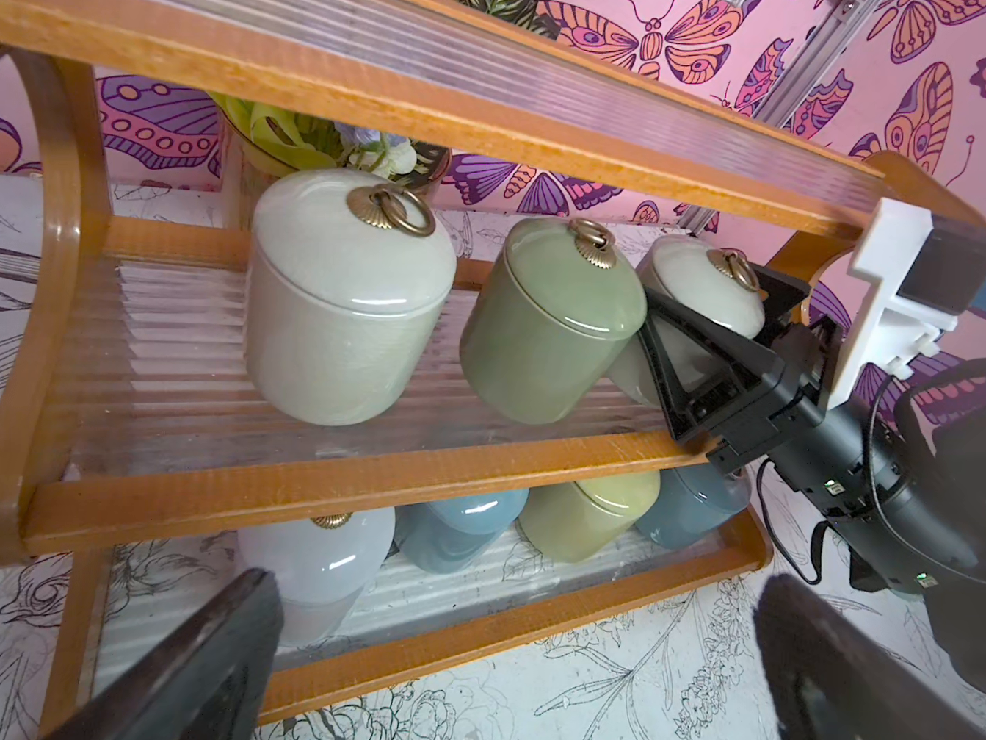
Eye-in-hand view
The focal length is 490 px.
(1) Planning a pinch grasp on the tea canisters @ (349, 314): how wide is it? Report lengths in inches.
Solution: 2.7 in
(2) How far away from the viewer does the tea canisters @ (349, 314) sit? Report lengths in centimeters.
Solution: 16.3 cm
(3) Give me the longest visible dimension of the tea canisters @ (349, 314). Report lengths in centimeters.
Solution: 9.6 cm
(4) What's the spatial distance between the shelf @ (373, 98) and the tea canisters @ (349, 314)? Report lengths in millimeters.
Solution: 66 mm
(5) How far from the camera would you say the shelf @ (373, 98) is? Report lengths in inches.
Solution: 4.9 in
